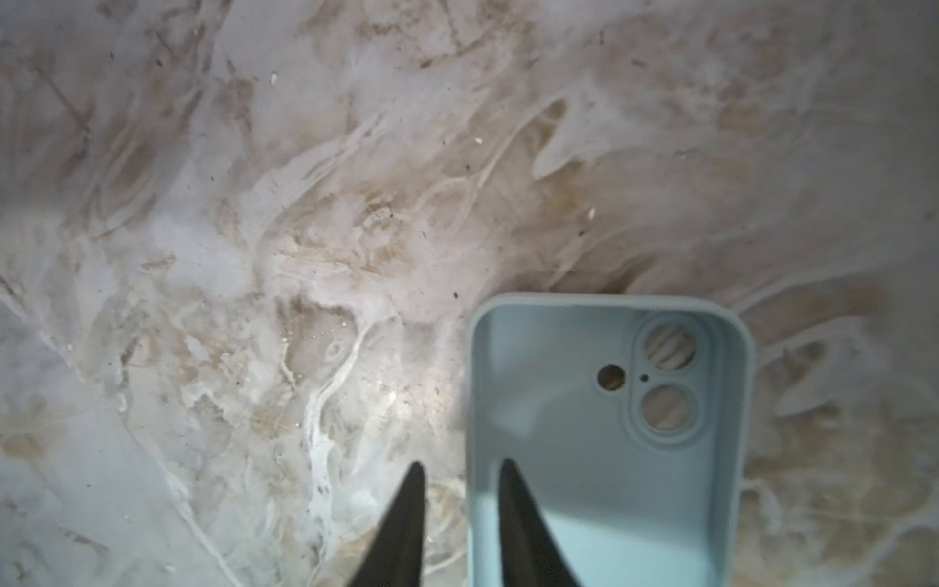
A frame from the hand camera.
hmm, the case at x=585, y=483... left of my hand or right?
Right

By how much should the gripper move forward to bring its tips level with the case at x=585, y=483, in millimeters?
7 mm

